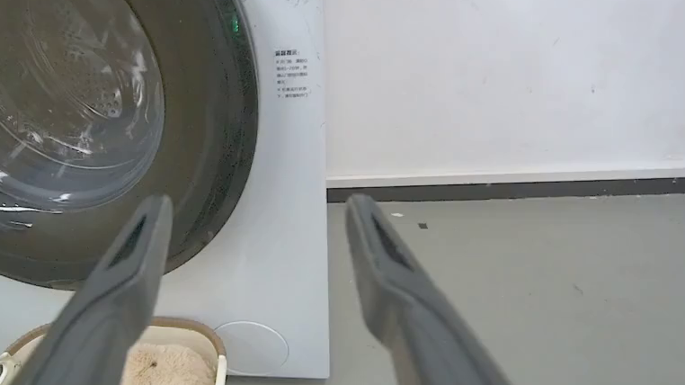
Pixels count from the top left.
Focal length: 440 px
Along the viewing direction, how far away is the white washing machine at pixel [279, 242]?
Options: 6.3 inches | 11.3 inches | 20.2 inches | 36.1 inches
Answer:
20.2 inches
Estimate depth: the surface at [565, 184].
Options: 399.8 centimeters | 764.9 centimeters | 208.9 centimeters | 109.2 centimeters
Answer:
109.2 centimeters
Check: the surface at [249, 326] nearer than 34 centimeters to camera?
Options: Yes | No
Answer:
No
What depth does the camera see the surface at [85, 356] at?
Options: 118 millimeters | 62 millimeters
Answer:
62 millimeters
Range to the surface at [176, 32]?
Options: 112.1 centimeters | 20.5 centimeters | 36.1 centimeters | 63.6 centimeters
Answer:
36.1 centimeters
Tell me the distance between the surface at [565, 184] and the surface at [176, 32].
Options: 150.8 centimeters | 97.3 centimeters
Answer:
97.3 centimeters
